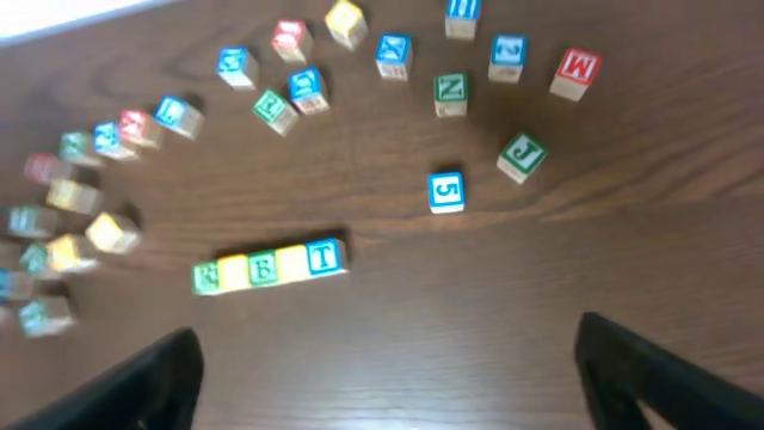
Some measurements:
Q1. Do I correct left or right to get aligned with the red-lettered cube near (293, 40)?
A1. left

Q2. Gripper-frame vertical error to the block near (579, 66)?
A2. up 4.8 cm

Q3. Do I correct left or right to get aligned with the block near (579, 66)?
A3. right

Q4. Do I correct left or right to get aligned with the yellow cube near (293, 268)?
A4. left

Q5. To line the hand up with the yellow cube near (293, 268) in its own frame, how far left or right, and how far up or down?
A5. left 8.1 cm / down 12.6 cm

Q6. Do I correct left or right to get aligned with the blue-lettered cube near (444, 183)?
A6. right

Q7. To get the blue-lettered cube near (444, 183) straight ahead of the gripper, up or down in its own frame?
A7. down

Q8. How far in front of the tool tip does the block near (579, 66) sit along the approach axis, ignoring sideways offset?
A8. 30.0 cm

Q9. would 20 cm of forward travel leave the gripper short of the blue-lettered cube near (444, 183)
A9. yep

